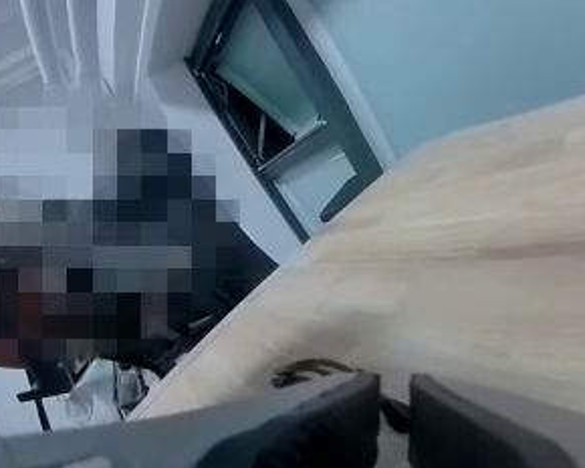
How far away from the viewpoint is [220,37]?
156.4 centimetres

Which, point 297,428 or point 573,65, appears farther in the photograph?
point 573,65

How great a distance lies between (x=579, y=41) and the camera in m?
0.468

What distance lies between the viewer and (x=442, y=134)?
0.992 meters

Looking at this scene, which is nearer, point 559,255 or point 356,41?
point 559,255

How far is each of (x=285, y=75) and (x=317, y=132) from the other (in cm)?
47.6

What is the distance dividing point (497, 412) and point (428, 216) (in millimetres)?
271

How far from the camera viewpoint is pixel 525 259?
0.160m

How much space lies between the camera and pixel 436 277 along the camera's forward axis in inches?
8.37

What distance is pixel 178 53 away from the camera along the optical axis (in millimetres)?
1788

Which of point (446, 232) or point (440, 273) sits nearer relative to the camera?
point (440, 273)

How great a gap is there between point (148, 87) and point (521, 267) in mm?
2283

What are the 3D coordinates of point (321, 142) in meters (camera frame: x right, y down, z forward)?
(0.134, -0.465, 1.515)

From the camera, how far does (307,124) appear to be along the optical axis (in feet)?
6.379

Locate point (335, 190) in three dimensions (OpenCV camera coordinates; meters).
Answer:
(0.235, -0.244, 1.693)

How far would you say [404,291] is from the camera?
8.91 inches

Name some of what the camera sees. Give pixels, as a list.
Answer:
- glasses [315,372]

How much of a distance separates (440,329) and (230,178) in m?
1.963
